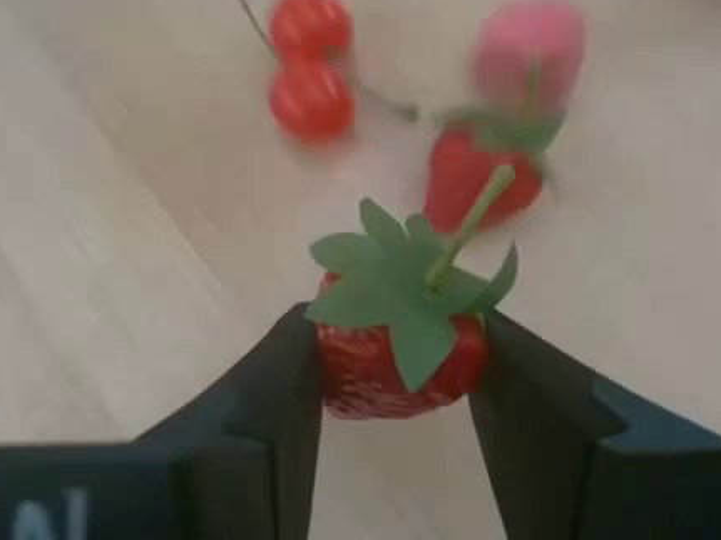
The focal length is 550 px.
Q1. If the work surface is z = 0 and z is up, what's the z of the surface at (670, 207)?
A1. about 0.0cm

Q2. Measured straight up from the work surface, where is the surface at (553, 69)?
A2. about 1.7cm

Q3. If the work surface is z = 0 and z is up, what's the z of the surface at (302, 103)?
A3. about 1.6cm

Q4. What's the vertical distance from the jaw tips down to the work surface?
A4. about 5.1cm

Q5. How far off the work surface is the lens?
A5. about 16.2cm

